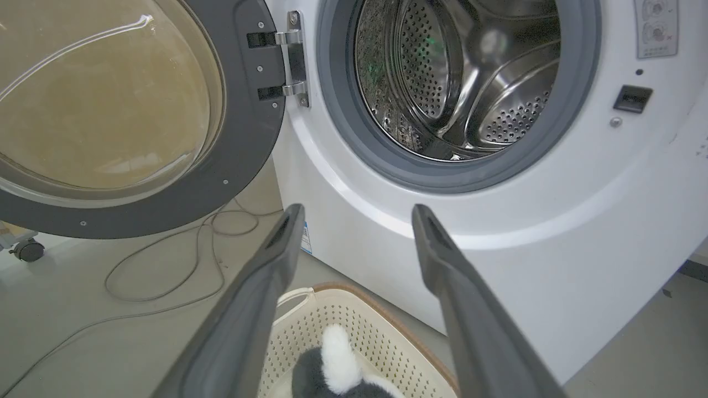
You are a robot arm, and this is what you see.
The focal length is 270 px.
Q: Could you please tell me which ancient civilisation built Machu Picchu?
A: The Inca
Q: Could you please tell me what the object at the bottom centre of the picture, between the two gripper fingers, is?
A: It is a cream-coloured basket with small holes in its sides and a soft dark and white item inside.
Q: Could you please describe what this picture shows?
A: A gripper's two grey fingers point towards a white front-loading washing machine with its round door open, above a basket holding a soft dark and white item, with a cable lying on the floor to the left.
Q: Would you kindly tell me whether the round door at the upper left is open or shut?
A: It is open.
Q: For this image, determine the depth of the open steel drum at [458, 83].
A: 647 mm
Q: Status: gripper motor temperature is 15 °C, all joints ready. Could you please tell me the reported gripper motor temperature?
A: The gripper motor temperature is 15 °C.
